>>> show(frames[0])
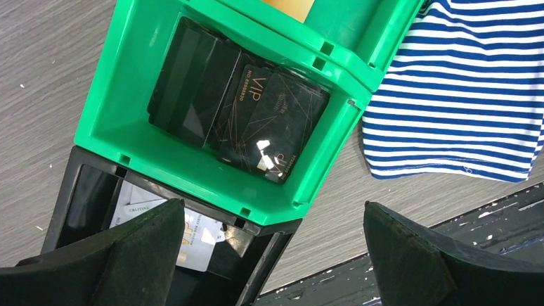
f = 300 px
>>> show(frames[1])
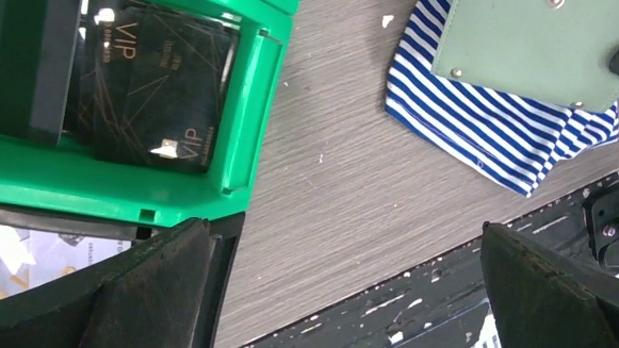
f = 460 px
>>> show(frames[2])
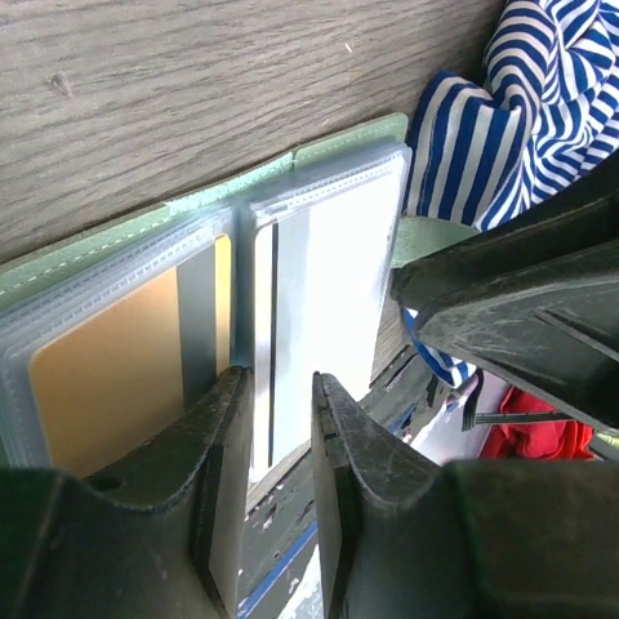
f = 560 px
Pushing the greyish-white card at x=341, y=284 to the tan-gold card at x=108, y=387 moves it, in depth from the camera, closer
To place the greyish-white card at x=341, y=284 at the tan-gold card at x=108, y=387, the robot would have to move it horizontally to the left in the image.
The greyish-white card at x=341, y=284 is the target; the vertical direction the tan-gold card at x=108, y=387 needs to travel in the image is up.
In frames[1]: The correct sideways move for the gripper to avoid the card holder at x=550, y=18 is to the left.
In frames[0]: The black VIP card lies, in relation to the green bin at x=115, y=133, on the right side of it in the image.
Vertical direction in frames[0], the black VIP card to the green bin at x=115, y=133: down.
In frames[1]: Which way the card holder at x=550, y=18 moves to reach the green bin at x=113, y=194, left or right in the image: left.
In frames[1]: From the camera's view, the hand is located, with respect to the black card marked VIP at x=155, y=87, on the right.
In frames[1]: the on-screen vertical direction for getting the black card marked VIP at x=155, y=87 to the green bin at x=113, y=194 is down
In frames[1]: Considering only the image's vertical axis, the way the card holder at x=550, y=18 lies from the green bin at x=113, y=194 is up.
